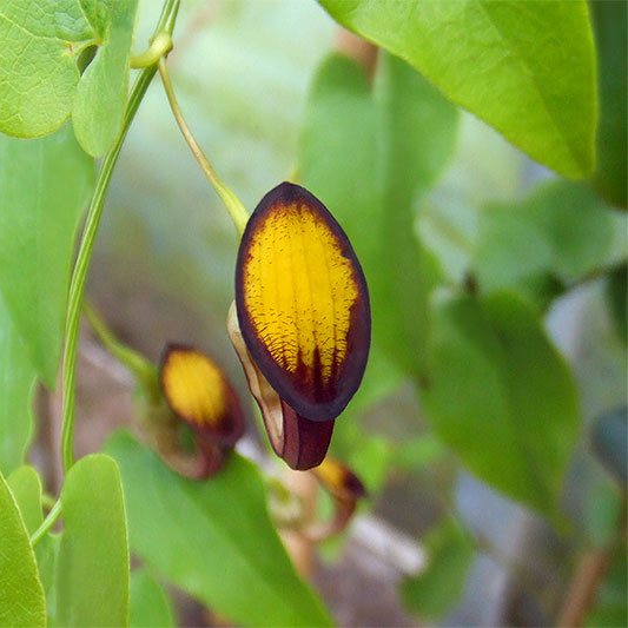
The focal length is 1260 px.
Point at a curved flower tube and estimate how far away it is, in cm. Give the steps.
Position in the image: (298, 322)
Edge pixels: (289, 183), (308, 468)
Span in the image = sqrt((308 - 289)^2 + (468 - 183)^2) = 286 px
True span ≈ 2.4 cm
Distance from the camera = focal length * true span / span in the image = 1260 * 2.4 / 286 = 10.6 cm
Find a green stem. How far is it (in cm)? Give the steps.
Position in the image: (200, 156)
Edge pixels: (158, 61), (243, 231)
Span in the image = sqrt((243 - 158)^2 + (231 - 61)^2) = 190 px
True span ≈ 1.8 cm
Distance from the camera = focal length * true span / span in the image = 1260 * 1.8 / 190 = 11.9 cm
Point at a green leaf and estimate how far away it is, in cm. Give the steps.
Position in the image: (381, 183)
Edge pixels: (357, 65), (407, 371)
Span in the image = sqrt((407 - 357)^2 + (371 - 65)^2) = 310 px
True span ≈ 4.2 cm
Distance from the camera = focal length * true span / span in the image = 1260 * 4.2 / 310 = 17.1 cm
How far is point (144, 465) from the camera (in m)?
0.17
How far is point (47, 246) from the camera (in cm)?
14.1
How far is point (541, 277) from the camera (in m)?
0.22
